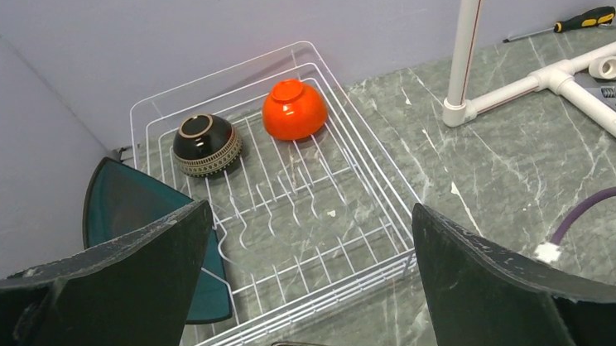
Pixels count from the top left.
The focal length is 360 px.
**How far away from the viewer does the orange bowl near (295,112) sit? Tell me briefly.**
The distance between the lens and the orange bowl near (295,112) is 557 millimetres.

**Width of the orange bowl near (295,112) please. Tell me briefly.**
The real width of the orange bowl near (295,112) is roughly 104 millimetres.

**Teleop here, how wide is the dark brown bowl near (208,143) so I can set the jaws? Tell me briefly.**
The dark brown bowl near (208,143) measures 104 millimetres across.

